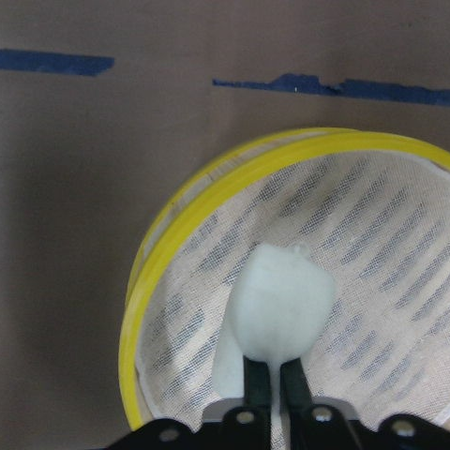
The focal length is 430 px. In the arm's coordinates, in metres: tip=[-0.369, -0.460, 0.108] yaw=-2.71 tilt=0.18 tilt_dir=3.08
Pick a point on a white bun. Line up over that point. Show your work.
White bun: at (281, 300)
Where the gripper would land: (230, 287)
Gap right in the picture ≈ 0.003 m
Gap up in the picture ≈ 0.033 m, after correcting for the viewing angle (in raw pixels, the point is below the landing spot)
Picture right, in the arm's axes = (cos(yaw), sin(yaw)) = (cos(-2.71), sin(-2.71)) = (-0.908, -0.418)
Picture up, in the arm's axes = (-sin(yaw), cos(yaw)) = (0.418, -0.908)
Move = gap right × picture right + gap up × picture up = 0.003 × (-0.908, -0.418) + 0.033 × (0.418, -0.908) = (0.011, -0.031) m
New position = tip + move = (-0.369, -0.460) + (0.011, -0.031) = (-0.358, -0.491) m
Length of the move = √(0.011² + (-0.031)²) = 0.033 m
Already lined up (within 0.02 m)? 0.033 ≥ 0.02, so no
